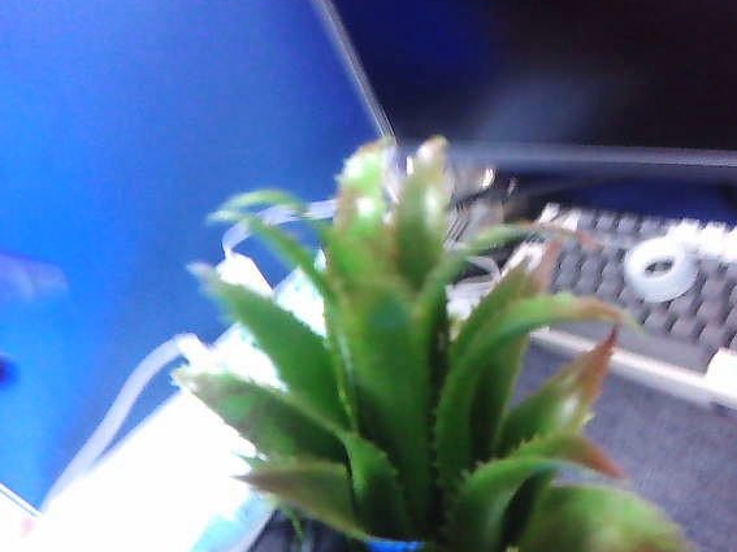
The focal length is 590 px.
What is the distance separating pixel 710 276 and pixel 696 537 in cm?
19.1

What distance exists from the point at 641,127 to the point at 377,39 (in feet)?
0.65

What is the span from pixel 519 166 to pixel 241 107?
356 millimetres

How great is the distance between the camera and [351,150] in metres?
0.76

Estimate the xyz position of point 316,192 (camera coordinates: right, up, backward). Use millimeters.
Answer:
(-65, 105, -739)

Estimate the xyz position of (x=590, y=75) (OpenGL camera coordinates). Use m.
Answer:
(0.126, 0.114, -0.338)

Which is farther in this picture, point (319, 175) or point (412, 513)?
point (319, 175)

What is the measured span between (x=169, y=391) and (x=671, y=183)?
0.55 metres

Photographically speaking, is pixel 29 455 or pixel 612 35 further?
pixel 29 455

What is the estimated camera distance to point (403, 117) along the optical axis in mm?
473

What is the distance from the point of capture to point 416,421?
0.301 ft

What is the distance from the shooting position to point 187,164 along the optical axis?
0.63m

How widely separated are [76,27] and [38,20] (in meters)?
0.03

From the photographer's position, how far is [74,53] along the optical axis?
0.55m

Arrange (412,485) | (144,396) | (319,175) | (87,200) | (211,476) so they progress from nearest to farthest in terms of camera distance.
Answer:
(412,485) → (211,476) → (87,200) → (144,396) → (319,175)

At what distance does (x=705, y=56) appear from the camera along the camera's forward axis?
289 mm

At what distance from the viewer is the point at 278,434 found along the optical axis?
9.7 centimetres

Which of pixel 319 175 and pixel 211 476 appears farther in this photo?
pixel 319 175

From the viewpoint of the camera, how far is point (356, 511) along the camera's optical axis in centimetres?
9.2

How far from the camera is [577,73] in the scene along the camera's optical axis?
342 mm

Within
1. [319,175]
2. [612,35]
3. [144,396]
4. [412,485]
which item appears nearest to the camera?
[412,485]

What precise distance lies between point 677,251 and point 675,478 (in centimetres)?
17.4

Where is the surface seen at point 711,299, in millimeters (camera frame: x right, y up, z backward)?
(247, -17, -431)
